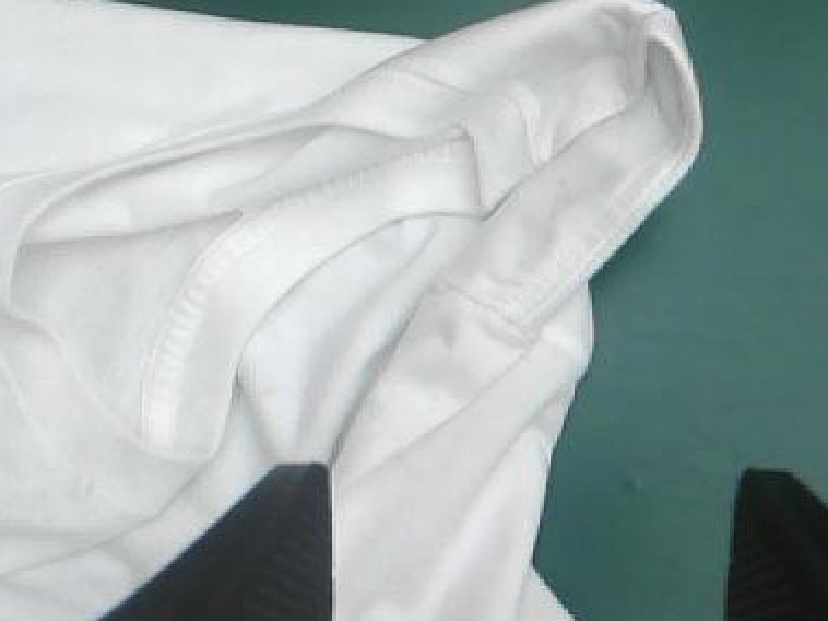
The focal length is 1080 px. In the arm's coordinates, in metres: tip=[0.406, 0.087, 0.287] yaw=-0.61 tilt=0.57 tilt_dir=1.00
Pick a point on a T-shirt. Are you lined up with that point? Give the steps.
T-shirt: pixel (154, 291)
Where the gripper would land: (532, 511)
Gap right in the image ≈ -0.120 m
Gap up in the image ≈ 0.064 m
Image right, in the arm's axes = (cos(yaw), sin(yaw)) = (cos(-0.61), sin(-0.61)) = (0.820, -0.573)
Image up, in the arm's axes = (-sin(yaw), cos(yaw)) = (0.573, 0.820)
Move = gap right · image right + gap up · image up = -0.120 · (0.820, -0.573) + 0.064 · (0.573, 0.820) = (-0.062, 0.121) m
Goal = tip + move = (0.406, 0.087) + (-0.062, 0.121) = (0.344, 0.208) m
Length of the move = √((-0.062)² + 0.121²) = 0.136 m
Lined up (within 0.02 m)? 0.136 ≥ 0.02, so no
